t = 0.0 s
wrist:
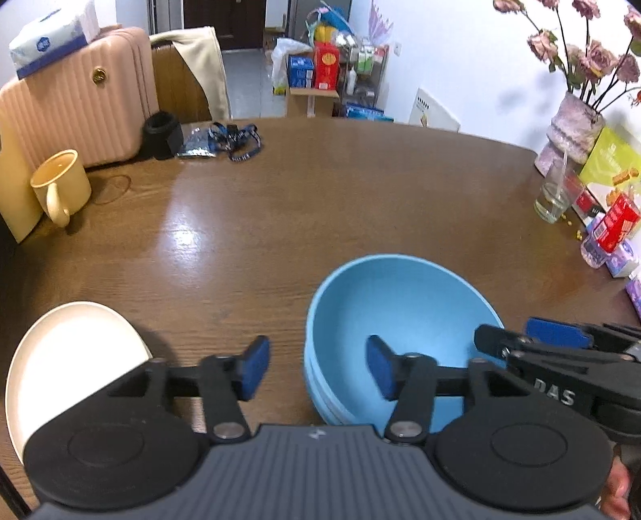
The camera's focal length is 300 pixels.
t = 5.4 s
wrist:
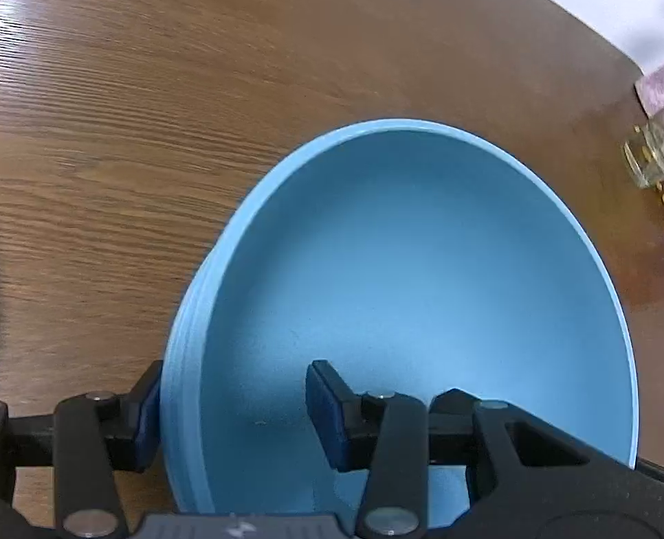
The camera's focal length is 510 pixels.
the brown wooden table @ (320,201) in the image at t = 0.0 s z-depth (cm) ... 43.4
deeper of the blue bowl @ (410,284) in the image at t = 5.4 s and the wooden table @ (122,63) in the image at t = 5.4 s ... wooden table
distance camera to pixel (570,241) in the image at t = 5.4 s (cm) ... 16.8
